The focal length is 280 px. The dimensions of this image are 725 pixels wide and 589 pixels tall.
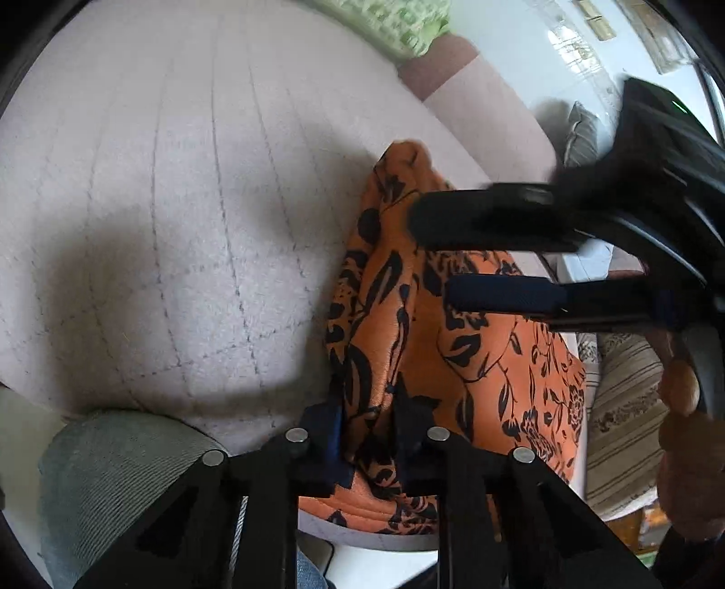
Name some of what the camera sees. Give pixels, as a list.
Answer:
- striped fabric (625, 407)
- grey-green cushion (113, 475)
- green patterned cushion (399, 22)
- pale quilted cover (181, 226)
- grey pillow (584, 135)

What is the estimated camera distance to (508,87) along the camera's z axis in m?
0.427

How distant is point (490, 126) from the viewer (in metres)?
0.478

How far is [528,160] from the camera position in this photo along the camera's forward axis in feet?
1.694

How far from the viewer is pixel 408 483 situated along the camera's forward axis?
0.207ft

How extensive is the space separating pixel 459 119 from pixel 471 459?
2.085ft

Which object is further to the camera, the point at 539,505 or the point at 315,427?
the point at 315,427

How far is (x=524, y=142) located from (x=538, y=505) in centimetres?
71.0

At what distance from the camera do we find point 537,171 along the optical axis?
0.530m

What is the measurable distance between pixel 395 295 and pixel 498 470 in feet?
0.254

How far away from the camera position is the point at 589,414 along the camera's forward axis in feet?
1.914

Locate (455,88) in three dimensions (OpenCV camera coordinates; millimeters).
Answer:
(190, -465, 433)

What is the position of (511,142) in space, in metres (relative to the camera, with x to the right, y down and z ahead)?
(0.335, -0.382, 0.495)

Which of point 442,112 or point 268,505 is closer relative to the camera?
point 268,505

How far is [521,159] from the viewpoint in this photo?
0.518m

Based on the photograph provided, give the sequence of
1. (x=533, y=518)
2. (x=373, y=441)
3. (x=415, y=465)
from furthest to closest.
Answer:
(x=373, y=441), (x=415, y=465), (x=533, y=518)

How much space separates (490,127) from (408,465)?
26.02 inches

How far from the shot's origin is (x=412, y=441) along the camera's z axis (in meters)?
0.074
